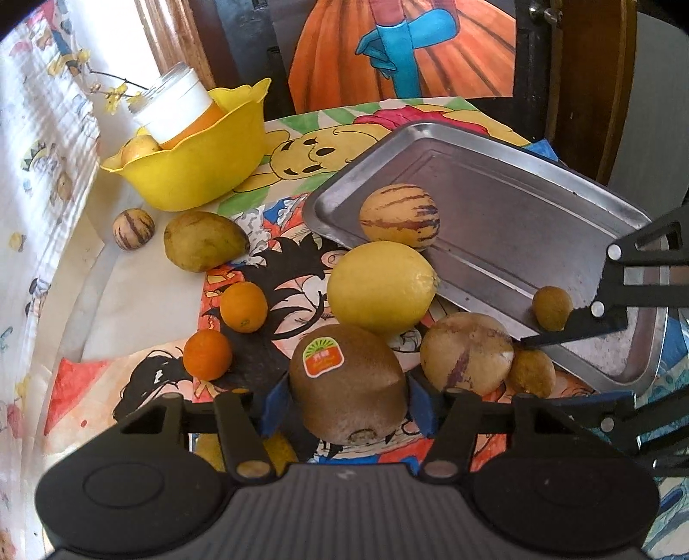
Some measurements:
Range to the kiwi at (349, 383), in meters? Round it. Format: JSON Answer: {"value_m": 0.13}
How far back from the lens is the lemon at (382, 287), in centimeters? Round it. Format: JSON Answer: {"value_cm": 16}
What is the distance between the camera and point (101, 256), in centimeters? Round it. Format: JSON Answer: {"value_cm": 29}
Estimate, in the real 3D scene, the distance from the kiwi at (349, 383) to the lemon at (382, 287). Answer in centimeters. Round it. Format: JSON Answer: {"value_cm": 5}
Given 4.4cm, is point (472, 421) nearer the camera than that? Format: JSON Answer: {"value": false}
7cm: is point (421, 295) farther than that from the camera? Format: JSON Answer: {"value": true}
